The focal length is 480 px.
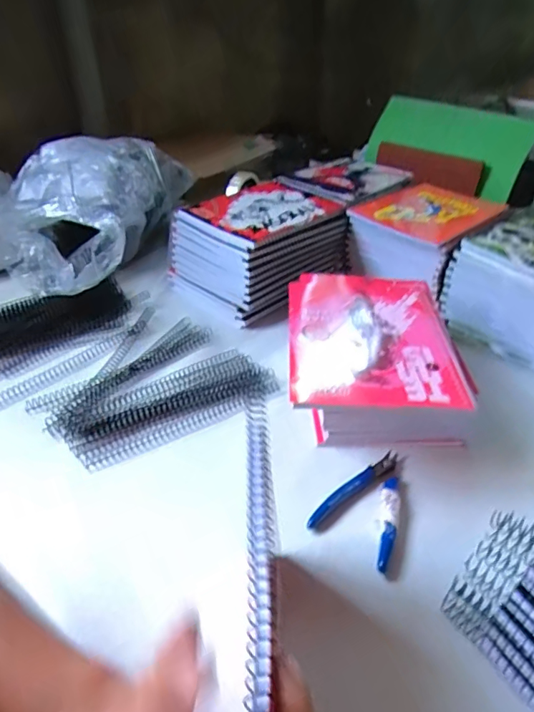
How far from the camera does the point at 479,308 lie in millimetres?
610

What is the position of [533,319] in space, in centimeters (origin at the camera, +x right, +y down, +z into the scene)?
(31.0, -4.2, 56.2)

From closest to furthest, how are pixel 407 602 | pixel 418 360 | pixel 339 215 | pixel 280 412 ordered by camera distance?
1. pixel 407 602
2. pixel 418 360
3. pixel 280 412
4. pixel 339 215

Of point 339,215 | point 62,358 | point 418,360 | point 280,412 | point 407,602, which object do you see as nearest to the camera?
point 407,602

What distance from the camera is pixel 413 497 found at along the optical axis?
43.2 cm

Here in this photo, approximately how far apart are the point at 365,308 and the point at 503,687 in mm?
325

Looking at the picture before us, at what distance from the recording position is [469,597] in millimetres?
336

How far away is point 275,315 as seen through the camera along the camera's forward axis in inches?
26.18

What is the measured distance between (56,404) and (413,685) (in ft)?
1.323

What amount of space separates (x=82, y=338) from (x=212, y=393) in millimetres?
196

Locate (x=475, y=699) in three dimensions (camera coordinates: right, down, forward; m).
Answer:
(0.130, 0.214, 0.301)

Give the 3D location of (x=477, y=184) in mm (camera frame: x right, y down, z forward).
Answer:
(357, -291, 818)

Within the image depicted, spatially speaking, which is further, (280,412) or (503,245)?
(503,245)

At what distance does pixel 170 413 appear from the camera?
19.82 inches

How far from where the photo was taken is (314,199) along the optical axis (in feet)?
2.303

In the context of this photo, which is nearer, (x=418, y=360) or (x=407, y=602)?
(x=407, y=602)

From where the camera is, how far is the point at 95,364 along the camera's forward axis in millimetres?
565

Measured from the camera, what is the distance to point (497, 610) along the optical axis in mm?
318

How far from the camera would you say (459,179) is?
0.822 meters

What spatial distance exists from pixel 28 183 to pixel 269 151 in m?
0.641

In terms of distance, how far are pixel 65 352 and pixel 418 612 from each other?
463 mm

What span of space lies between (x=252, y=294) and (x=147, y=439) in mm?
236

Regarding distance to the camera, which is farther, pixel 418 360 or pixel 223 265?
pixel 223 265
